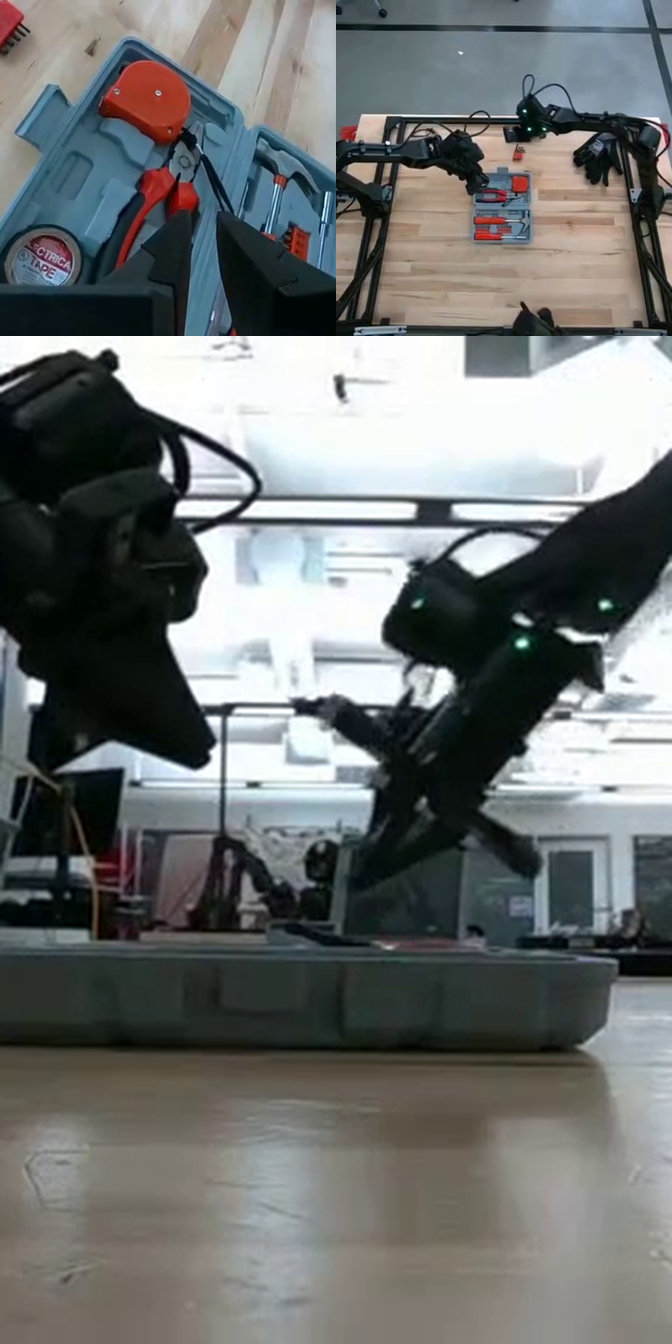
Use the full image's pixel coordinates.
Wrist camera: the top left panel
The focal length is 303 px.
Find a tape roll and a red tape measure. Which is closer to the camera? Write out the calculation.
Tape roll: at (41, 258), depth ≈ 17.6 cm
Red tape measure: at (148, 98), depth ≈ 22.5 cm
Depths: 17.6 < 22.5
Answer: tape roll
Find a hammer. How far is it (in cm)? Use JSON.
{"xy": [283, 182], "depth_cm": 26.9}
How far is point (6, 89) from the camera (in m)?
0.209
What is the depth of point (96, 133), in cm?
21.6
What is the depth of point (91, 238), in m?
0.187
